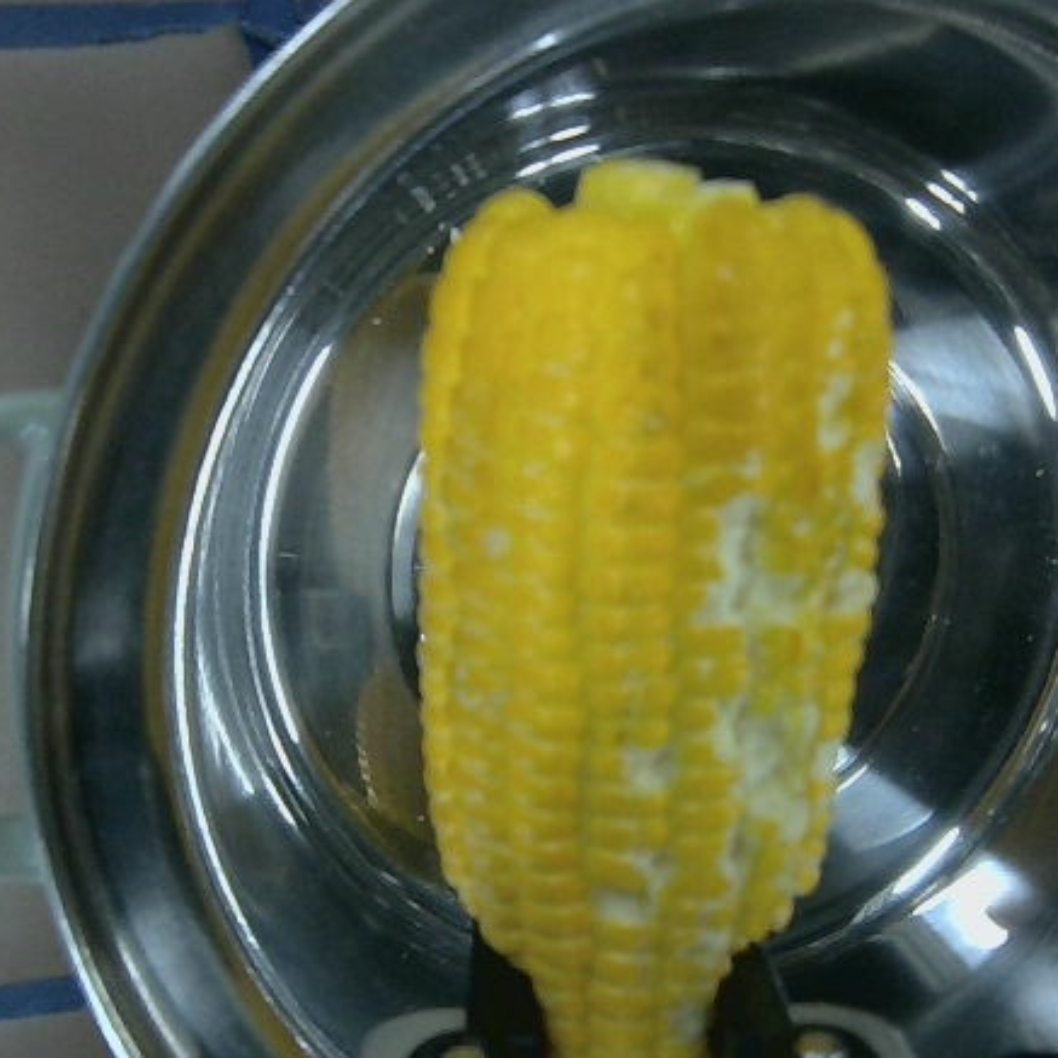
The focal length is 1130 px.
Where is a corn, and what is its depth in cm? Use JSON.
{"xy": [654, 357], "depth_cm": 10.7}
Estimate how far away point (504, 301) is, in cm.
11.0
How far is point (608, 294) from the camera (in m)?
0.11
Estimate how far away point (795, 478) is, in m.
0.11
